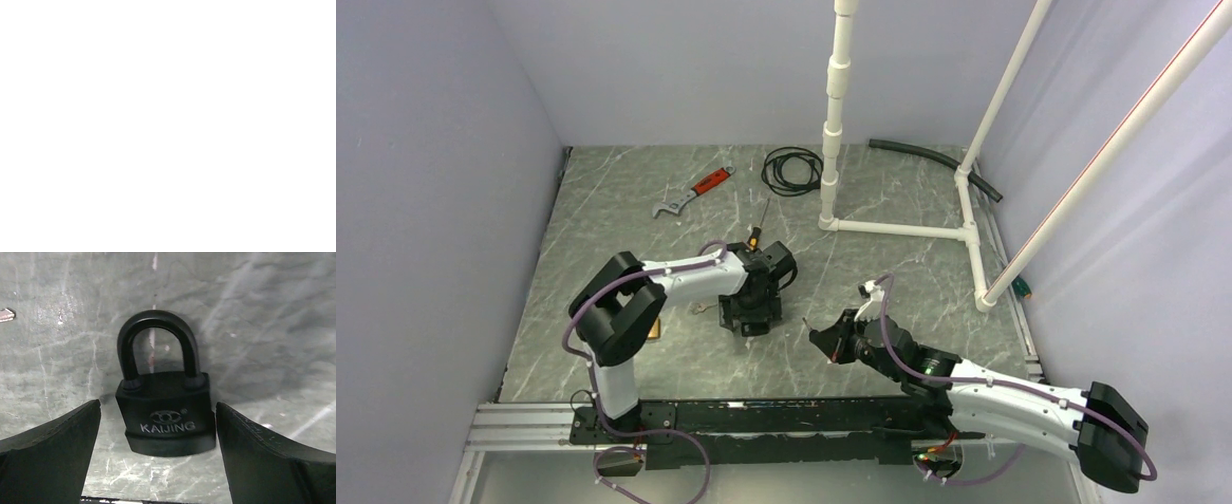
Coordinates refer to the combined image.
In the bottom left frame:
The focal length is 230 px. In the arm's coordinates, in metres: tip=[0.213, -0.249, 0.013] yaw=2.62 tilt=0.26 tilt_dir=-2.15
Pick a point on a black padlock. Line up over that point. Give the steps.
Black padlock: at (165, 404)
Going straight down, the gripper lands at: (157, 405)
Offset right in the picture ~ 0.005 m
Offset up in the picture ~ 0.020 m
Picture right, in the arm's axes = (cos(yaw), sin(yaw)) = (cos(2.62), sin(2.62)) = (-0.867, 0.498)
Picture up, in the arm's axes = (-sin(yaw), cos(yaw)) = (-0.498, -0.867)
Move = offset right * picture right + offset up * picture up = 0.005 * (-0.867, 0.498) + 0.020 * (-0.498, -0.867) = (-0.014, -0.015) m
New position = tip + move = (0.213, -0.249) + (-0.014, -0.015) = (0.199, -0.264) m
Distance to move = sqrt((-0.014)**2 + (-0.015)**2) = 0.021 m
Lined up to begin with (within 0.02 m)? 0.021 >= 0.02, so no
